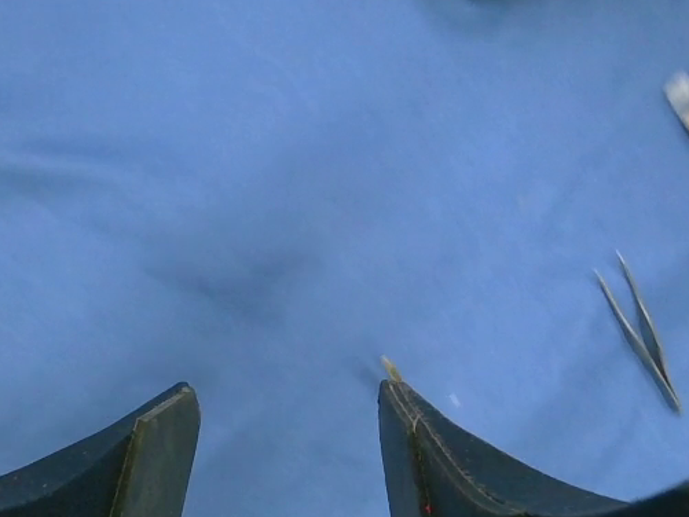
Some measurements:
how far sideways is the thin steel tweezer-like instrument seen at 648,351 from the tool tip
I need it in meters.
right 0.179 m
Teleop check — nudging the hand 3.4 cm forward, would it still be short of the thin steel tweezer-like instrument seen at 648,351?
yes
